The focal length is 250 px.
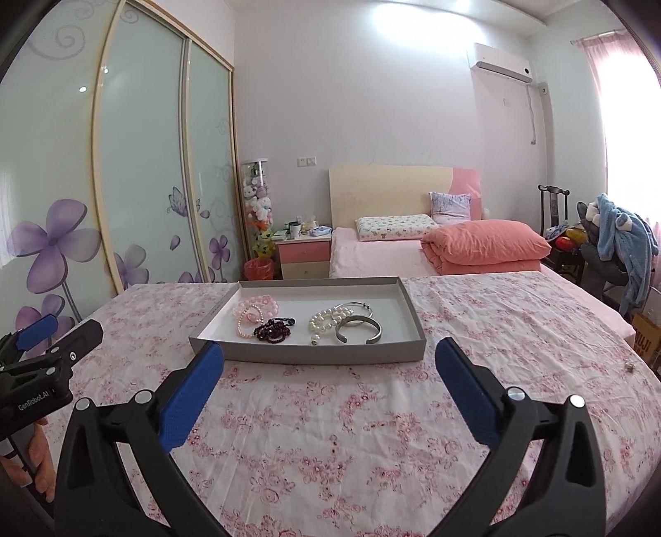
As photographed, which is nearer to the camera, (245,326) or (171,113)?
(245,326)

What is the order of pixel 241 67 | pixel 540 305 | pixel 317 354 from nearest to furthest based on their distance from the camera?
pixel 317 354 < pixel 540 305 < pixel 241 67

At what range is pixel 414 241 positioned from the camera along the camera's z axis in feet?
5.914

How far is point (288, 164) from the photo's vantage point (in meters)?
2.194

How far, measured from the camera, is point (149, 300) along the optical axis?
50.4cm

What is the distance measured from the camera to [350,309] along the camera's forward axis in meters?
0.415

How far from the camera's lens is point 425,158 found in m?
2.116

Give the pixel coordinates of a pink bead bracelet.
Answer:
[258,306]

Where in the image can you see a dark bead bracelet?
(274, 329)

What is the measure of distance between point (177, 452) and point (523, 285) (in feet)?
2.186

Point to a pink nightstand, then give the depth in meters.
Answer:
(304,258), 2.113 meters

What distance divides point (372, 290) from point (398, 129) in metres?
2.119

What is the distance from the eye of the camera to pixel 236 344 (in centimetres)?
30.3

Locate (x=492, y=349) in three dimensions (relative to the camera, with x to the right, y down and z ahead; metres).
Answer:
(0.225, 0.113, 0.288)

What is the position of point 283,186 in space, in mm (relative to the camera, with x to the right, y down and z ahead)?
(-436, -756, 2266)

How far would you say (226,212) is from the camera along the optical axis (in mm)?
2013

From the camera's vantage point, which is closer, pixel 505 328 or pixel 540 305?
pixel 505 328

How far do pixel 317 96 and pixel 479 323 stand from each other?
2348 mm

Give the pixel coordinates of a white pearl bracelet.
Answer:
[324, 320]

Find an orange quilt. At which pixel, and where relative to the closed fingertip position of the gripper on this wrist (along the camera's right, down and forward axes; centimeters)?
(486, 246), offset (77.4, -14.5, 96.6)

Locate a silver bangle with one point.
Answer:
(358, 329)

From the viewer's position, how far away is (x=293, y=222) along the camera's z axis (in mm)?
2285

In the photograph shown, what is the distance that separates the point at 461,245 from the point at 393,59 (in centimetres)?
200.0
